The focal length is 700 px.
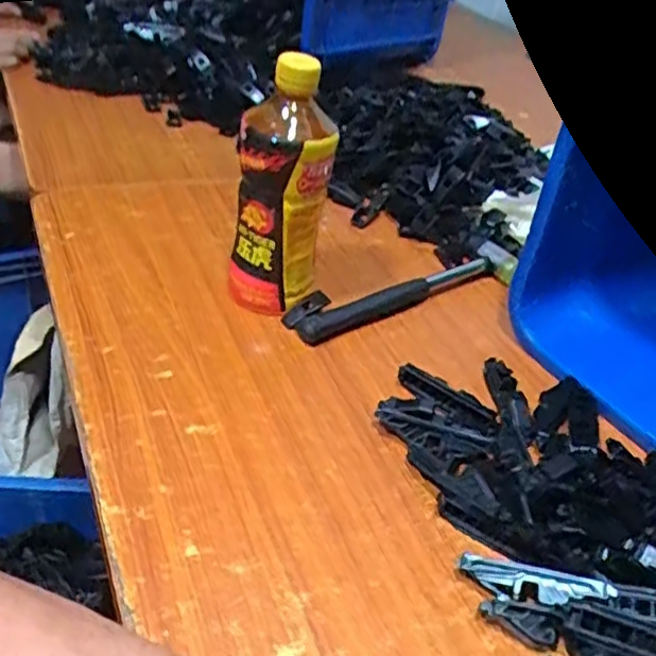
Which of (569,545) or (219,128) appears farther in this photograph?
(219,128)

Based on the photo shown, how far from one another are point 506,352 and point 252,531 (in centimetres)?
28.6

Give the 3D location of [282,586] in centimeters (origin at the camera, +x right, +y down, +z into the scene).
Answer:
(-2.5, 14.1, 38.0)

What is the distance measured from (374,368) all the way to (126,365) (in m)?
0.184

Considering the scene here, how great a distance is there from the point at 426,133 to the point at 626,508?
0.504 metres

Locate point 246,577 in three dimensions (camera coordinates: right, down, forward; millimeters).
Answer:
(-44, 136, 381)

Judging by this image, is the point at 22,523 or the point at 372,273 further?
the point at 22,523

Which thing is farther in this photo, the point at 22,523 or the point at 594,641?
the point at 22,523

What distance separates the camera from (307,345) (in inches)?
21.52

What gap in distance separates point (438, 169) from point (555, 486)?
0.422 metres

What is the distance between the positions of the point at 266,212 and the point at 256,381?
12.8cm

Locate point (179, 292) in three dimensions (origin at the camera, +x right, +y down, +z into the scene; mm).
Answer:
(-125, -30, 590)

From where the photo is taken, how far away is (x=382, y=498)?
440mm

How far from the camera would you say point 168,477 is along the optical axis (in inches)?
16.89

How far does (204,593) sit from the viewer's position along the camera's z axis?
1.217 ft

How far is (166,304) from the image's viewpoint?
0.574 m

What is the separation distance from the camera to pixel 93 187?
688 millimetres

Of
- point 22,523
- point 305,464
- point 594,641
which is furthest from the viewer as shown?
point 22,523

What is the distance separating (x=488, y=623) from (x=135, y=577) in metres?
0.192

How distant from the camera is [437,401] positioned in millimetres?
487

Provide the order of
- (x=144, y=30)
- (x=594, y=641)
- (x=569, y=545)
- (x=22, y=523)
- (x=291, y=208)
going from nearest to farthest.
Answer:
1. (x=594, y=641)
2. (x=569, y=545)
3. (x=291, y=208)
4. (x=22, y=523)
5. (x=144, y=30)

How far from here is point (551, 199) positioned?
1.744 feet

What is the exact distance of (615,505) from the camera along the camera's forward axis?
0.411m
